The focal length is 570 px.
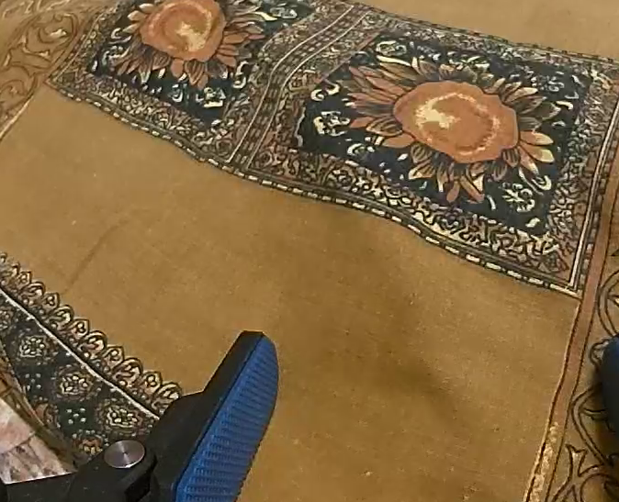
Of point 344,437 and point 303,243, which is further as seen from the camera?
point 303,243

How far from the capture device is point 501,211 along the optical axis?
0.430ft

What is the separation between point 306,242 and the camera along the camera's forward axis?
13.8 centimetres

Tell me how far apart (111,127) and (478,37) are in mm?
125

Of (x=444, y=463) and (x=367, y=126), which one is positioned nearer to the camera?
(x=444, y=463)

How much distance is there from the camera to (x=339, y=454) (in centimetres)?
10.6

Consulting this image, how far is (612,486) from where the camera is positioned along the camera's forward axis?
8.9cm

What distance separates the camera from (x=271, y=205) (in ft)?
0.482

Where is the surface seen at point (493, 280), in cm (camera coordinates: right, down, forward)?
(4.1, 0.7, 12.2)

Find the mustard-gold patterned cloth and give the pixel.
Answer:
[416,100]

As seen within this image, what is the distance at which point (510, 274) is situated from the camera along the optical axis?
0.122 meters

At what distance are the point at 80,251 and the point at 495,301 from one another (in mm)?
109

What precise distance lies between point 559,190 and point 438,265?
0.123ft

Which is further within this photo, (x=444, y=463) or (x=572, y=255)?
(x=572, y=255)

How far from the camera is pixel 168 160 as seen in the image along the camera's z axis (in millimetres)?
162

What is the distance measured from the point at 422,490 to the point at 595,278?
6.1 cm

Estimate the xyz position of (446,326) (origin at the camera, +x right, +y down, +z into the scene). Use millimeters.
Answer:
(29, 16, 118)

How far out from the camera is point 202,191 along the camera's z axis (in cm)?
15.4
